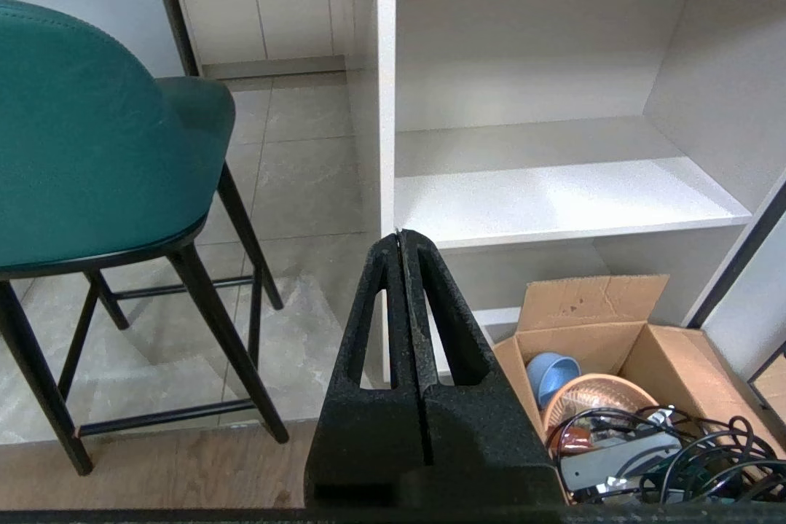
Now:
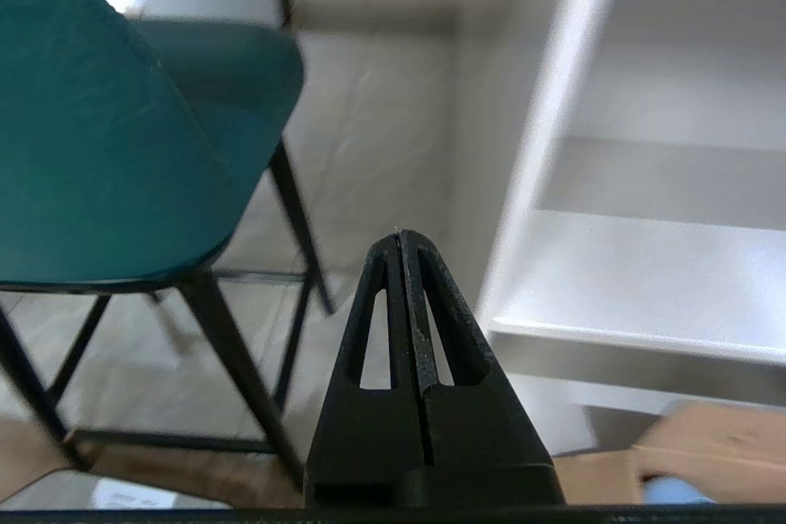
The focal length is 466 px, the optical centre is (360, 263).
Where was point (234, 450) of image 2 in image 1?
[222, 411]
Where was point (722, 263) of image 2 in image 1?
[531, 189]
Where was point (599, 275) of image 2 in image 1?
[455, 207]
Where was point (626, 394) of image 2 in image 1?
[513, 312]
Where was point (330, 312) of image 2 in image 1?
[278, 308]
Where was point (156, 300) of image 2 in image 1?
[124, 326]
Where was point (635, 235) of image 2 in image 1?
[477, 181]
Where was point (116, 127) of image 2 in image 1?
[142, 136]
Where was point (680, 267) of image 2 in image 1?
[506, 195]
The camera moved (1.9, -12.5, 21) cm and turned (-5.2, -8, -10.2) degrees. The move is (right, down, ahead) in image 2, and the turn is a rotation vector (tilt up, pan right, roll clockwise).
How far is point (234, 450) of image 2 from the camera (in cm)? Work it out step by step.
Same point in image 1: (222, 411)
Lens distortion: small
Without the rotation = (222, 411) rotated by (5.2, 8, 10.2) degrees = (273, 342)
Parallax in y = 342 - 450 = -108 px
Pixels from centre = 342 - 263 = 79 px
Depth = (focal length * move down - pixels from centre * move ahead) / parallax = (466 * (-12.5) - 79 * 21) / (-108) = (-5825 - 1659) / (-108) = -7484 / (-108) = 69.3 cm
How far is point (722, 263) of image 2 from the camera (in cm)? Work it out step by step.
Same point in image 1: (531, 189)
Lens distortion: too large to triangulate
Estimated depth ~ 47.8 cm
